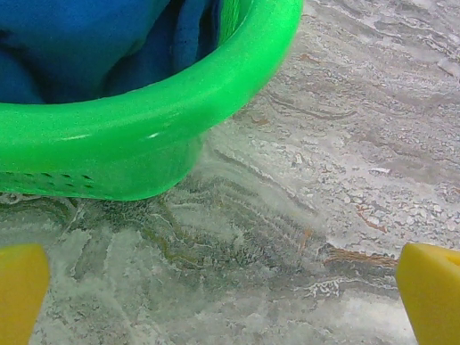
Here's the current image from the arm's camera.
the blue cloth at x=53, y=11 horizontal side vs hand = left
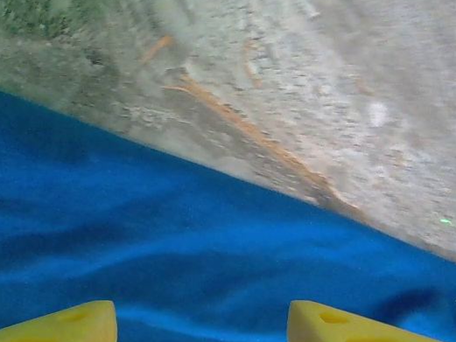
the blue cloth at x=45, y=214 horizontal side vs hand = left
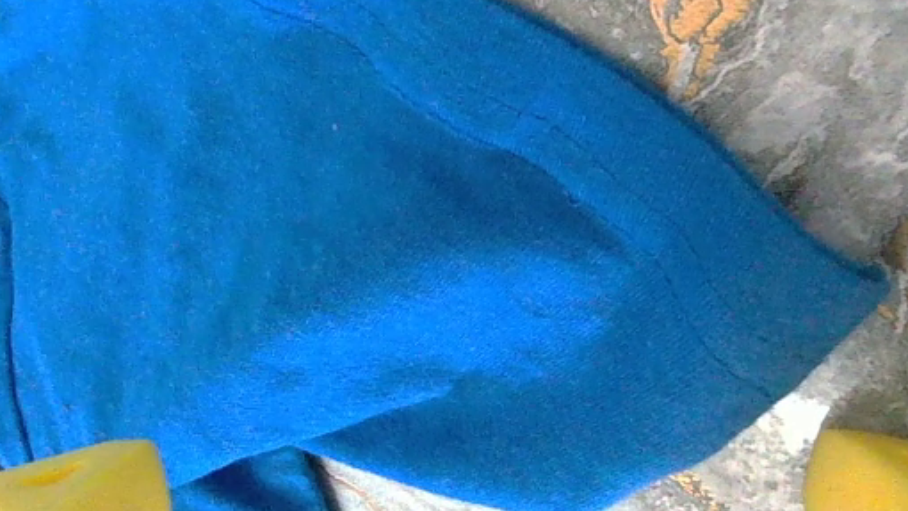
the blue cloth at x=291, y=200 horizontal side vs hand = left
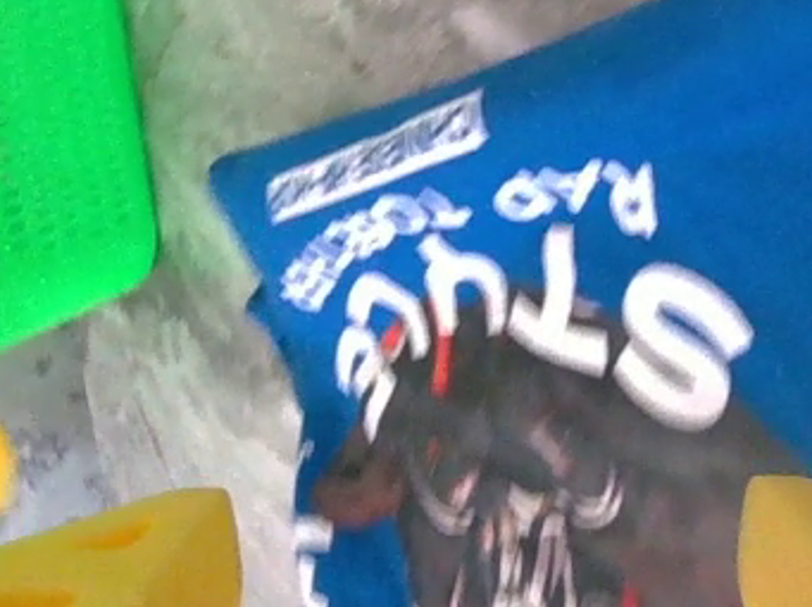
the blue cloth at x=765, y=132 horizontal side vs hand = right
